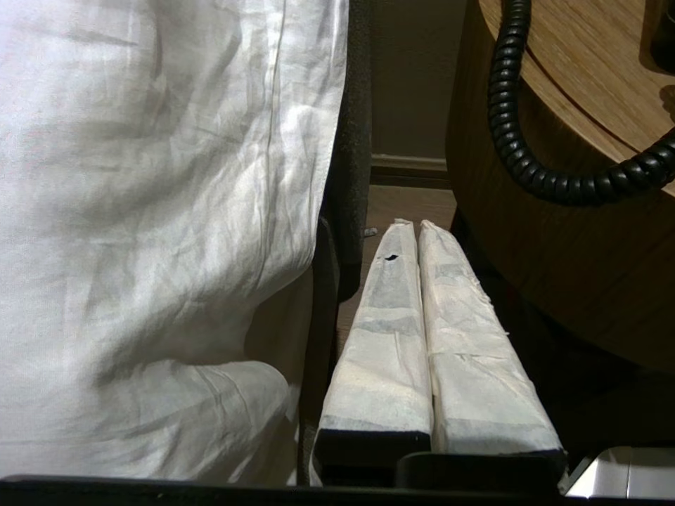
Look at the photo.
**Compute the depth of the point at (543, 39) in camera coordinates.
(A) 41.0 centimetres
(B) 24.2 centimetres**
B

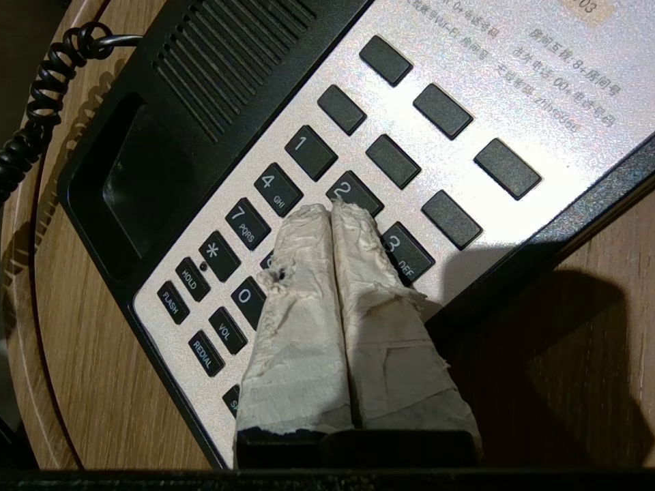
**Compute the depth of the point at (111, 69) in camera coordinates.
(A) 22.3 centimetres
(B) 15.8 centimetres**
A

